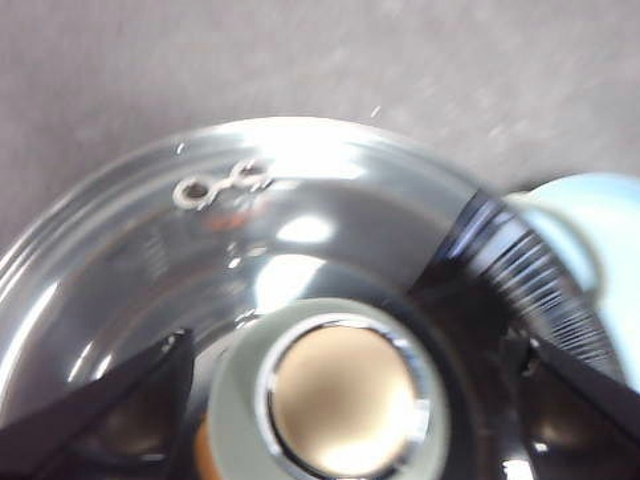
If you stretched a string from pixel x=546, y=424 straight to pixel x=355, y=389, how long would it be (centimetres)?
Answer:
6.3
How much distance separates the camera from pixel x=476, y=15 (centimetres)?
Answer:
49.3
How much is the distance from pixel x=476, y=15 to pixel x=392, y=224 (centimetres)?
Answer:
29.7
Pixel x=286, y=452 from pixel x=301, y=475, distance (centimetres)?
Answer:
0.7
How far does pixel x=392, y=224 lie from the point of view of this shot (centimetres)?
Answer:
27.9
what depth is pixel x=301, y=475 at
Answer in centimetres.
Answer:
15.6
